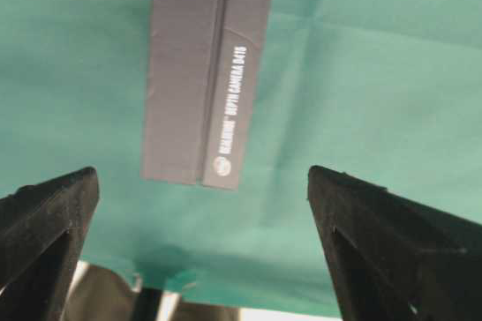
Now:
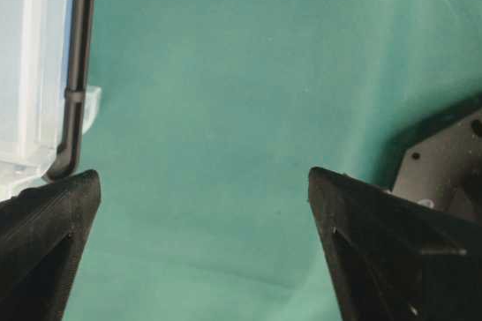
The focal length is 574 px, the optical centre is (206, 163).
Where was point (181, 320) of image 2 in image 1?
out of view
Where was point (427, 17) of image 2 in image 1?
out of view
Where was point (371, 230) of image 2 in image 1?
on the gripper
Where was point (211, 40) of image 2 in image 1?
out of view
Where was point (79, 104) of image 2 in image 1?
out of view
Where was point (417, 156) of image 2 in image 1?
out of view
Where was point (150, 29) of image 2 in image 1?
out of view
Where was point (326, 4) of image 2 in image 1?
out of view
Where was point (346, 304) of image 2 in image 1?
on the gripper
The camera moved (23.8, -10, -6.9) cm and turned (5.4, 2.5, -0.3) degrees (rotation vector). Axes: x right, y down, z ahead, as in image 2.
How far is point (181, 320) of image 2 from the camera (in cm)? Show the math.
In image 1: out of view, so can't triangulate
Depth ~ 45.6 cm
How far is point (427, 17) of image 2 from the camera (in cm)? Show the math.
In image 1: out of view, so can't triangulate
Depth ~ 34.6 cm
